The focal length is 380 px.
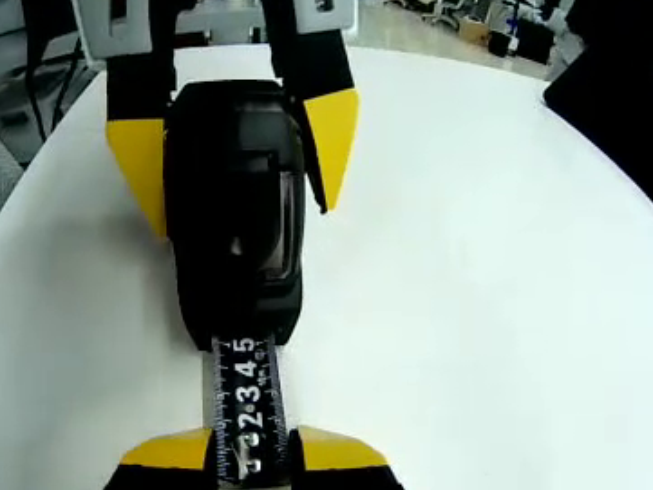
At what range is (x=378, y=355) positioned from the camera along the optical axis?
15.4cm

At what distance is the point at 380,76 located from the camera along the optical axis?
389 mm

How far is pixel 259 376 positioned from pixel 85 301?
90 mm

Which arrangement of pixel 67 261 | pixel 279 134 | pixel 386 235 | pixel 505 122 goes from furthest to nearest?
pixel 505 122 > pixel 386 235 > pixel 67 261 > pixel 279 134

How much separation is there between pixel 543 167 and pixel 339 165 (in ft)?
0.838

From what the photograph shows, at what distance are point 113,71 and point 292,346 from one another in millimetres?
123

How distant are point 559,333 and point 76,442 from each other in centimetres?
22.7

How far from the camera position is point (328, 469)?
0.265 feet

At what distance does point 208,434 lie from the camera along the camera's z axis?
0.303ft

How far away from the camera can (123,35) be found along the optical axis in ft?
0.327

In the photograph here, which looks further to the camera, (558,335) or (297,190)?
(558,335)

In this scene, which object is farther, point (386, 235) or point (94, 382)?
point (386, 235)

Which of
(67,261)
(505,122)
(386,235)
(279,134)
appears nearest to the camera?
(279,134)

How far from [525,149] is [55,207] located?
38.1 cm

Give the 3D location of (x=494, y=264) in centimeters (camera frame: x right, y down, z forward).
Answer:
(9.6, 1.1, 20.3)

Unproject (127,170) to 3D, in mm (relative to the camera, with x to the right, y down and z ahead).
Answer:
(-68, -26, 119)

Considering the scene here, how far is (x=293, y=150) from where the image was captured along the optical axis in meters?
0.117

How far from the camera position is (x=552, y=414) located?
14.2 cm

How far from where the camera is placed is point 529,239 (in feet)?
0.738

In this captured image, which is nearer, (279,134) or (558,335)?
(279,134)

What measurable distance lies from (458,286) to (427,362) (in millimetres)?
50

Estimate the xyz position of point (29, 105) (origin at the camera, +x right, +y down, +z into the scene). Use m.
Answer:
(-0.967, -0.490, 0.945)

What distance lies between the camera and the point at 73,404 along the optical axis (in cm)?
11.3
